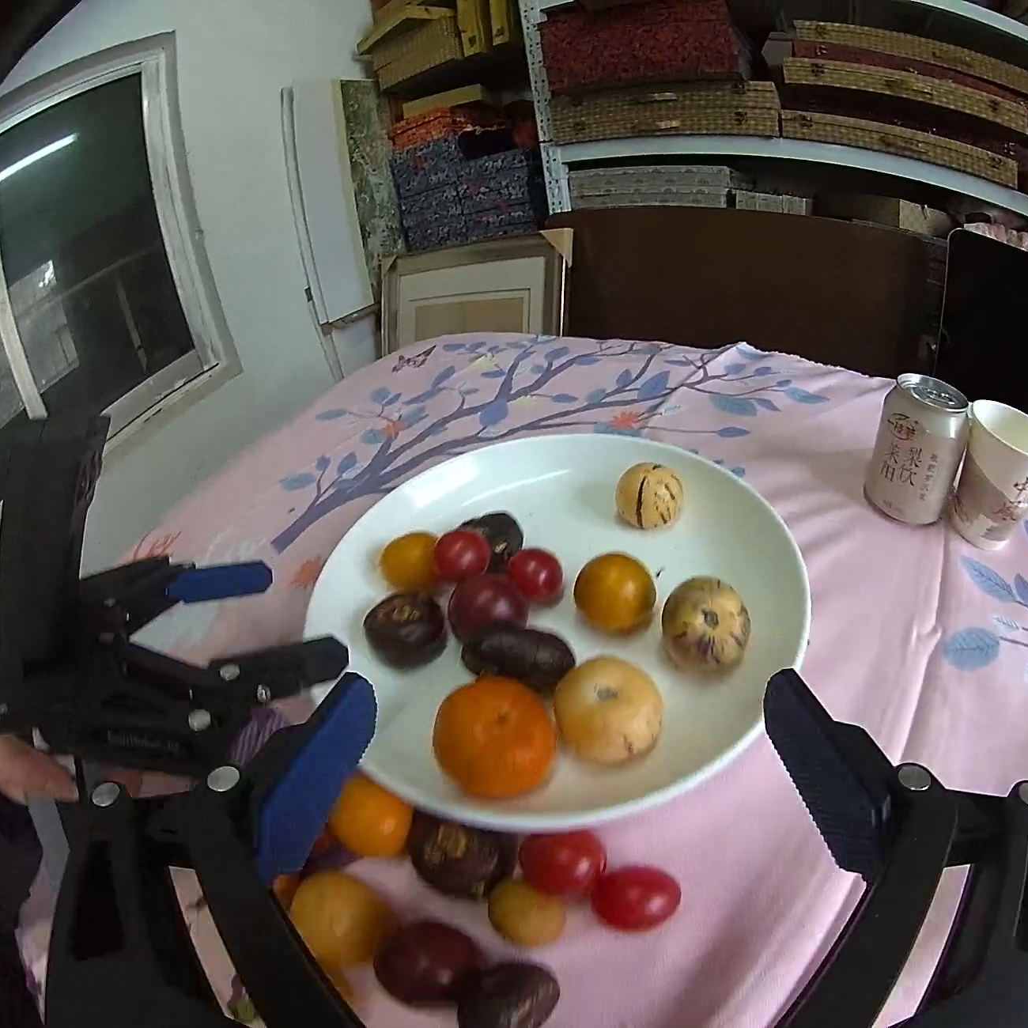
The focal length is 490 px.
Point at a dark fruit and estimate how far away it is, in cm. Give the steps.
Location: (519, 657)
Edges: (462, 638), (569, 669)
Span in the image = sqrt((569 - 462)**2 + (669 - 638)**2) = 111 px
Physical span ~ 4.6 cm
Depth = focal length * physical span / span in the image = 490 * 4.6 / 111 = 20.3 cm
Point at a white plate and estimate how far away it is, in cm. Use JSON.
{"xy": [759, 538], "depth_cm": 25.1}
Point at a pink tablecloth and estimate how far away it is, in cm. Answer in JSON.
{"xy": [925, 673], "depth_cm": 19.3}
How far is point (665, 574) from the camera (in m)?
0.264
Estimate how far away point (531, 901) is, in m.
0.134
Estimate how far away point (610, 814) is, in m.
0.143
